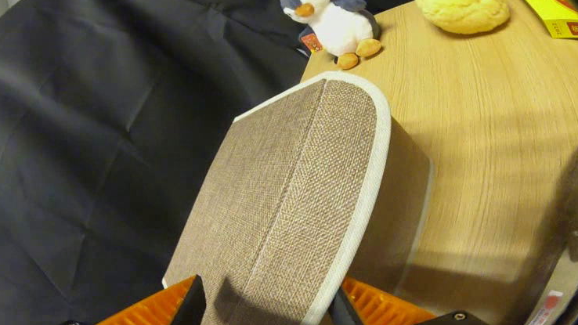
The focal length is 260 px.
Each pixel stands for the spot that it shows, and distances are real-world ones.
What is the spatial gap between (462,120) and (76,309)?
3.610 ft

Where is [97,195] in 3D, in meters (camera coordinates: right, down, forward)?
(-0.563, 0.106, 0.603)

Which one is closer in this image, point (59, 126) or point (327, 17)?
point (327, 17)

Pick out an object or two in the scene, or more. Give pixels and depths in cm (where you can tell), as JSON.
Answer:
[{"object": "wooden table", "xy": [482, 117]}, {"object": "yellow packet", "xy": [557, 8]}, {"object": "penguin plush", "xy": [334, 23], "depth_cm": 43.9}]

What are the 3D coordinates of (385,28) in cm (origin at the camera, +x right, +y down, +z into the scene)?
(22.0, -33.8, 46.7)

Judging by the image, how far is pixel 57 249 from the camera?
0.489 m

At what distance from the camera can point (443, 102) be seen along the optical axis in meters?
0.308

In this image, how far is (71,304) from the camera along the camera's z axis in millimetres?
466

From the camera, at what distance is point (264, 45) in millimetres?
877

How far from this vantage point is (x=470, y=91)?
0.898 ft

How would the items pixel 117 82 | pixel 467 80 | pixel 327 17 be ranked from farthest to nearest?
pixel 117 82 > pixel 327 17 > pixel 467 80

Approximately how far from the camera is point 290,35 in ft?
2.804

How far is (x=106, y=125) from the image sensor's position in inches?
25.20

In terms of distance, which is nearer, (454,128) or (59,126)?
(454,128)

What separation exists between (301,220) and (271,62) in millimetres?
915

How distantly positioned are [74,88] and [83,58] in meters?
0.132

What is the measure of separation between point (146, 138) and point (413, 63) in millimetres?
747

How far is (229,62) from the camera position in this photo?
86.8 centimetres
